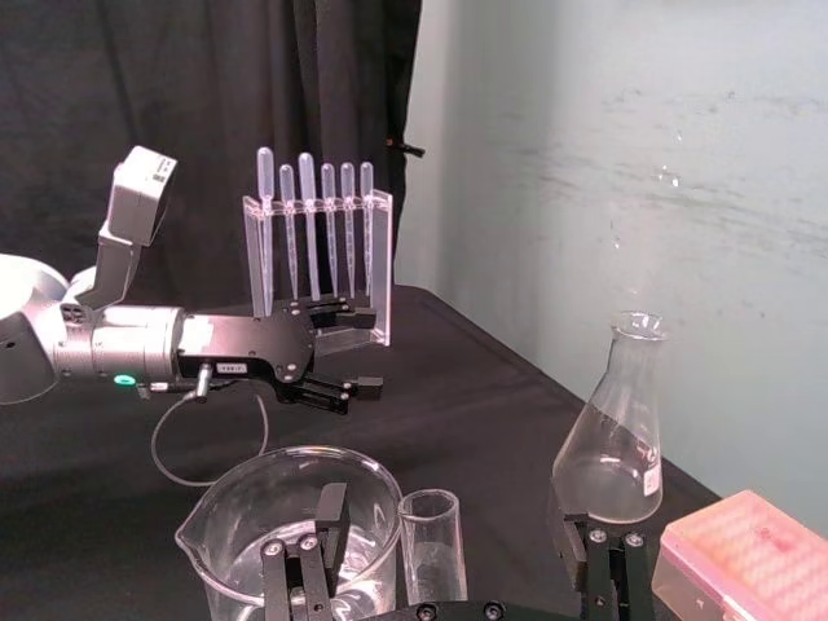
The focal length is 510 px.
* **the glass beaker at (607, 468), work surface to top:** 15cm
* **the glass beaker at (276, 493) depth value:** 27cm
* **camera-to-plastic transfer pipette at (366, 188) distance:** 59cm
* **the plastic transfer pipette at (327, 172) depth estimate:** 56cm
